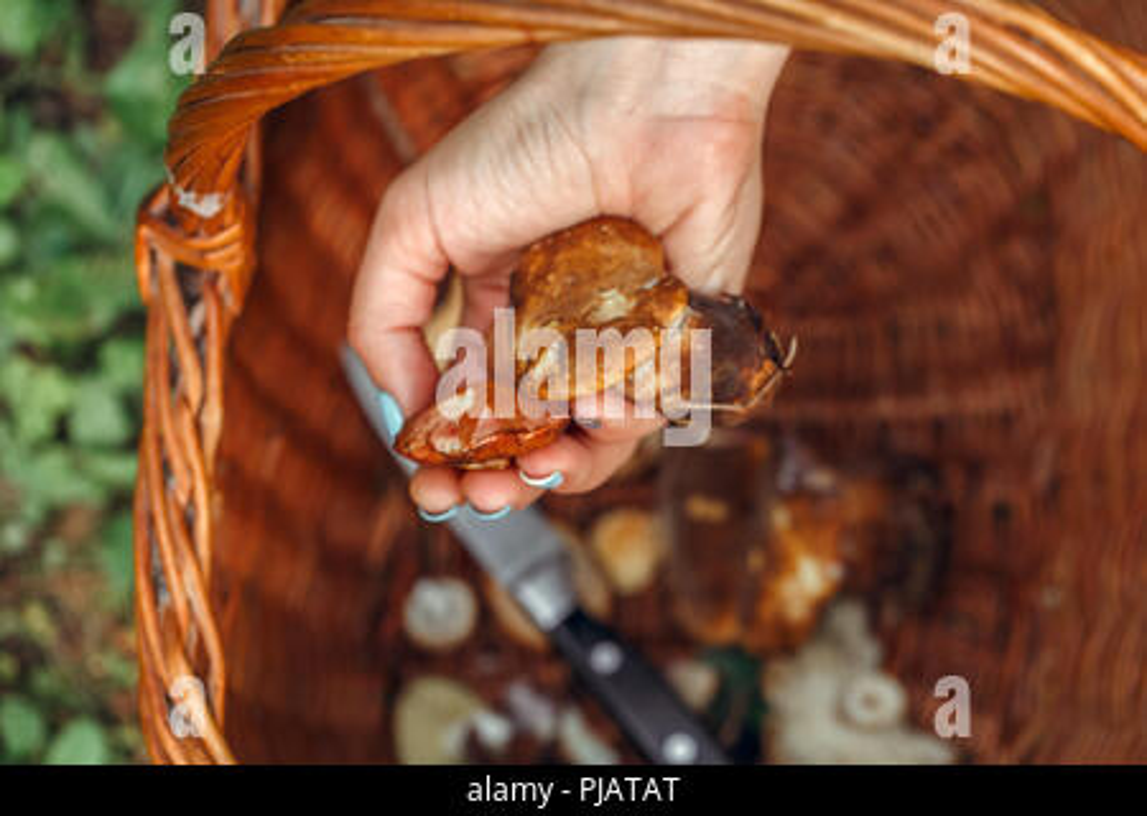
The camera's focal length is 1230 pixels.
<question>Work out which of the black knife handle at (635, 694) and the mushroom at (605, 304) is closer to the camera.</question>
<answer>mushroom</answer>
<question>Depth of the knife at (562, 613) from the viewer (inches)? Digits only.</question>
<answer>16.9</answer>
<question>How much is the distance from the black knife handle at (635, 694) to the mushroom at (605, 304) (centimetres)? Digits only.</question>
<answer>16.4</answer>
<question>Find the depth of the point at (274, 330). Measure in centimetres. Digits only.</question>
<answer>41.3</answer>
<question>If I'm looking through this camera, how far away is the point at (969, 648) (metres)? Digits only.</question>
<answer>0.453</answer>
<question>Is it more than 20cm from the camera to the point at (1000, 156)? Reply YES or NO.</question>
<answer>YES</answer>
